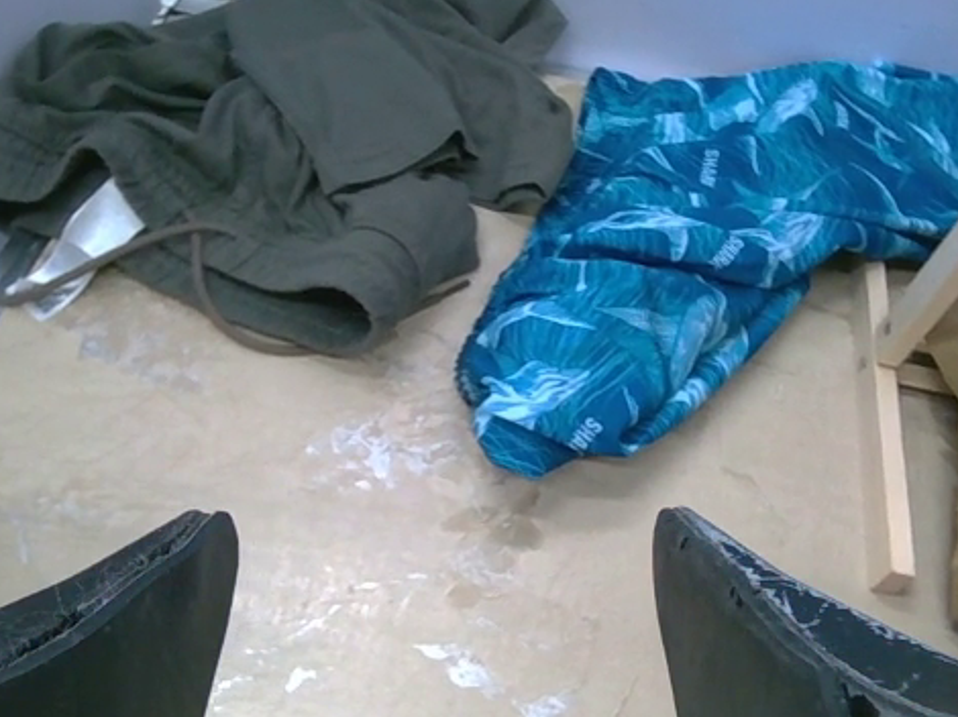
The arm's lateral step to align the jaws with the blue cloth at pixel (753,172) is 167mm right.
Along the gripper's pointing direction, the blue cloth at pixel (753,172) lies ahead of the fingertips by 366mm.
